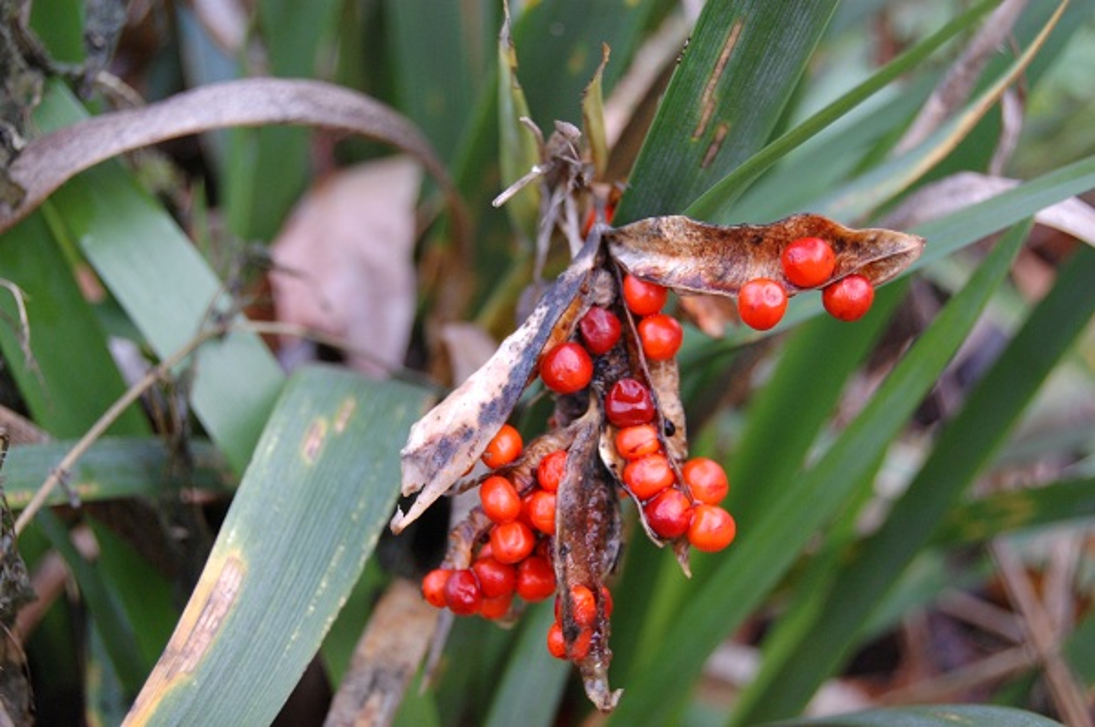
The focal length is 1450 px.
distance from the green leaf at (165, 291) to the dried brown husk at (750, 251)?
Around 13.1 centimetres.
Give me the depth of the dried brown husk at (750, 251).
Approximately 24.2 centimetres.
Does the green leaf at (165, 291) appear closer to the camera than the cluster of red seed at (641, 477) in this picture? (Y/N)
N.
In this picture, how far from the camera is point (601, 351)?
24.7 centimetres, roughly.
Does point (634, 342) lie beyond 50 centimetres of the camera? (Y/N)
N.
